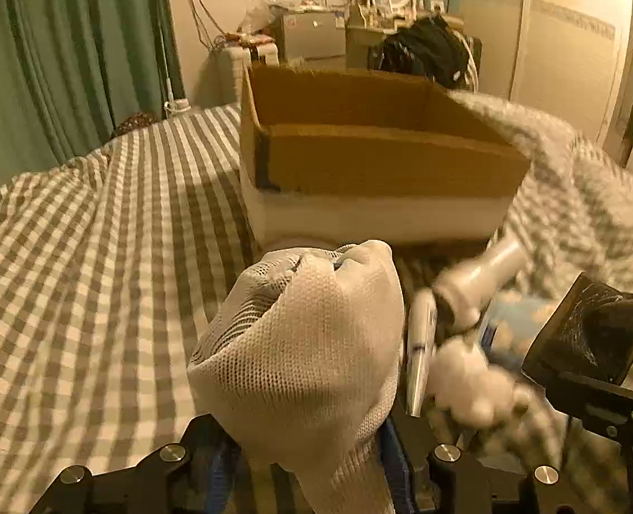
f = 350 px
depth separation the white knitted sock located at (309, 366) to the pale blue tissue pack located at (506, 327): 14 cm
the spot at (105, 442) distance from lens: 14 cm
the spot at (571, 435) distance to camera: 15 cm
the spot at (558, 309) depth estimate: 13 cm
